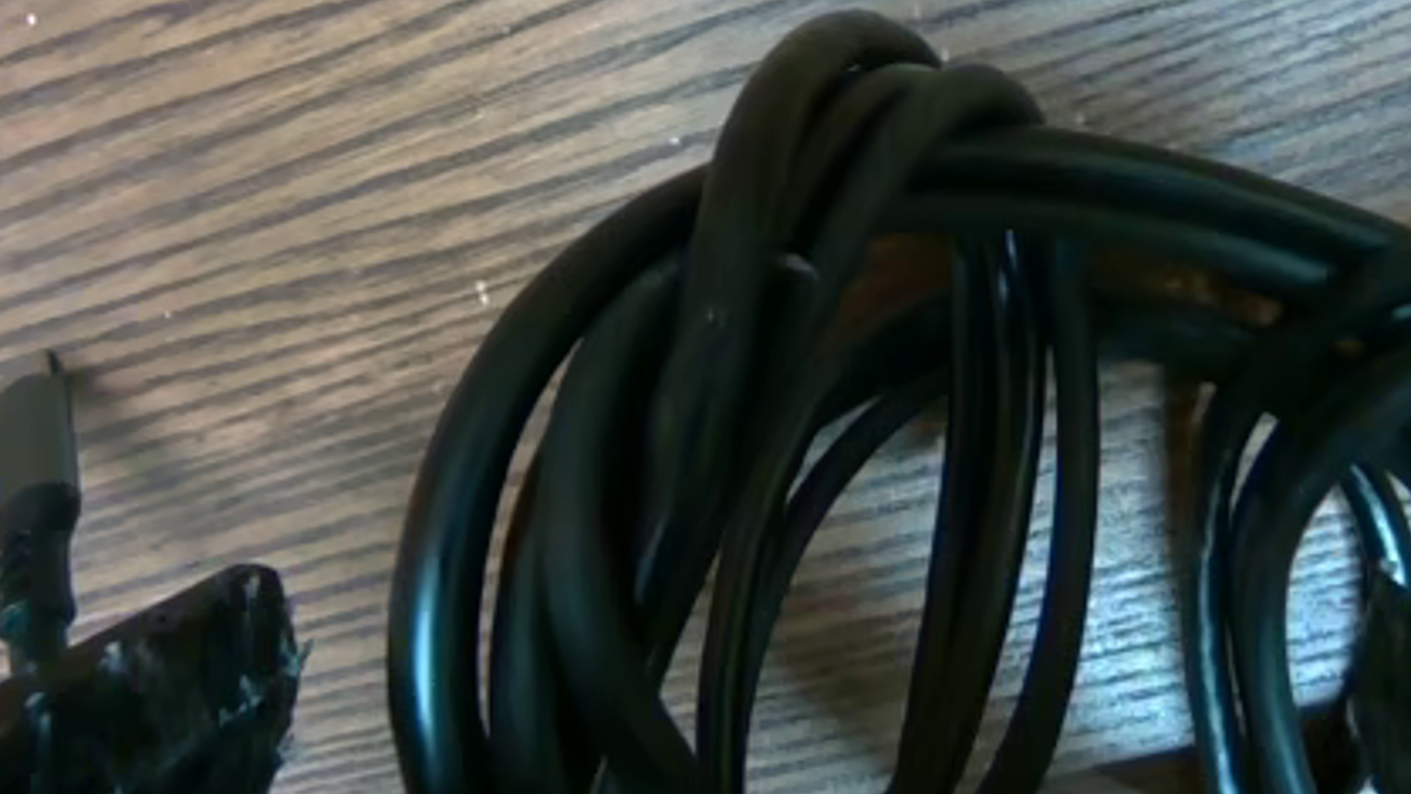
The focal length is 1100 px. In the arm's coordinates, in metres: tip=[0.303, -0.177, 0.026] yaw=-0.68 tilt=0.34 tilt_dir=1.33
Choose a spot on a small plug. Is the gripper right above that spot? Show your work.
Small plug: at (25, 505)
Going straight down, the gripper lands at: (879, 495)
Offset right in the image: about -0.098 m
Offset up in the image: about -0.002 m
Image right, in the arm's axes = (cos(yaw), sin(yaw)) = (cos(-0.68), sin(-0.68)) = (0.778, -0.629)
Image up, in the arm's axes = (-sin(yaw), cos(yaw)) = (0.629, 0.778)
Move = offset right * image right + offset up * image up = -0.098 * (0.778, -0.629) + (-0.002) * (0.629, 0.778) = (-0.078, 0.060) m
New position = tip + move = (0.303, -0.177) + (-0.078, 0.060) = (0.225, -0.117) m
Length of the move = sqrt((-0.078)^2 + 0.060^2) = 0.098 m
Lined up (within 0.02 m)? 0.098 >= 0.02, so no
